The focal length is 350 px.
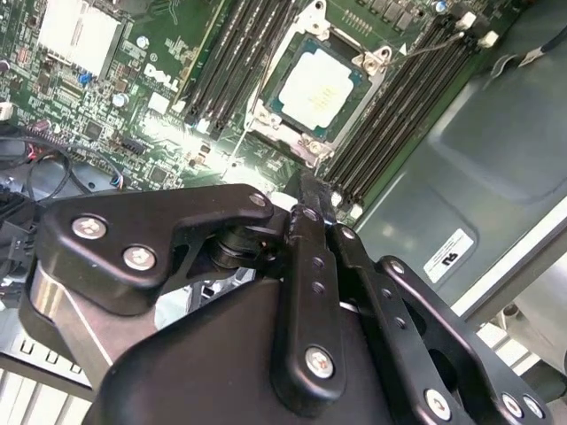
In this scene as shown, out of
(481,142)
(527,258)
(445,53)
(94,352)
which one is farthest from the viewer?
(445,53)

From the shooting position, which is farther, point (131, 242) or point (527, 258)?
point (527, 258)

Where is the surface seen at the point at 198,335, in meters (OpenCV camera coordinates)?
(-0.015, 0.023, 0.065)

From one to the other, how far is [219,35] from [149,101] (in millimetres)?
72

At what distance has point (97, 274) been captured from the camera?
0.211ft

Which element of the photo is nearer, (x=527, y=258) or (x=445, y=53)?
(x=527, y=258)

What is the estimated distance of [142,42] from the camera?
0.24 metres

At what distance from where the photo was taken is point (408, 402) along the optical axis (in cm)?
6.4

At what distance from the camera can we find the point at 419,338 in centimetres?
8.3

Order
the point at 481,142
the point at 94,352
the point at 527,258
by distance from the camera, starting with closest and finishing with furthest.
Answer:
the point at 94,352, the point at 527,258, the point at 481,142

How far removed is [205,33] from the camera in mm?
243

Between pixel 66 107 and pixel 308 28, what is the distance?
19.1 cm

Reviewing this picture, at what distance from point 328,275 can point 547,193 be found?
127 millimetres

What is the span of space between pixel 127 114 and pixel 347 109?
0.553 ft

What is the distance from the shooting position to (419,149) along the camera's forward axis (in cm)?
27.4

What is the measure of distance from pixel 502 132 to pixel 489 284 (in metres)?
0.10

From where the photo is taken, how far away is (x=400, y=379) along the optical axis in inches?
2.71

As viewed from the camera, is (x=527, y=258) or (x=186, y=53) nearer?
(x=527, y=258)

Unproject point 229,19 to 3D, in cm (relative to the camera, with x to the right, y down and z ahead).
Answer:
(-3.6, -13.0, 23.7)

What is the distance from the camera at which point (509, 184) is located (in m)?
0.18

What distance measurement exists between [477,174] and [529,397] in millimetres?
144

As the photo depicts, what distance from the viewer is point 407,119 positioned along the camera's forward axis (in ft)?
0.87

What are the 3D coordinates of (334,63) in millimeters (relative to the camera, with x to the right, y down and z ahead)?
(37, -103, 245)
